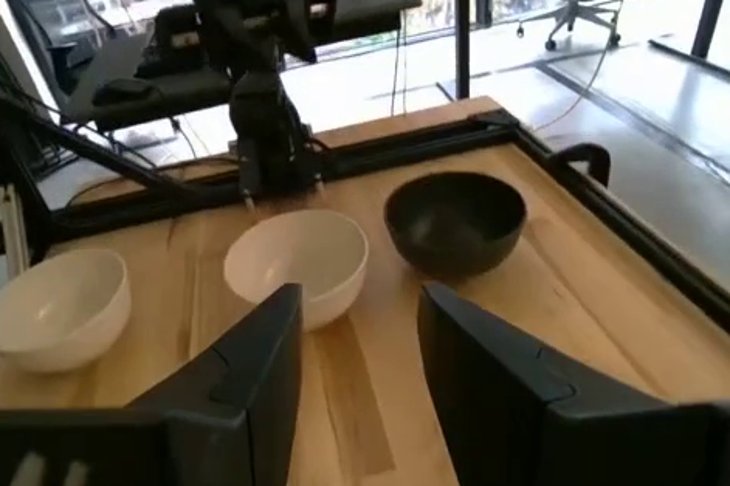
The black bowl at (454, 211) has a width of 149mm.
As the crow flies, the white bowl at (55, 318) to the black bowl at (454, 211) is 485mm.
The white bowl at (55, 318) appears at a camera distance of 577mm.
The estimated depth of the black bowl at (454, 211) from the camera is 609mm.
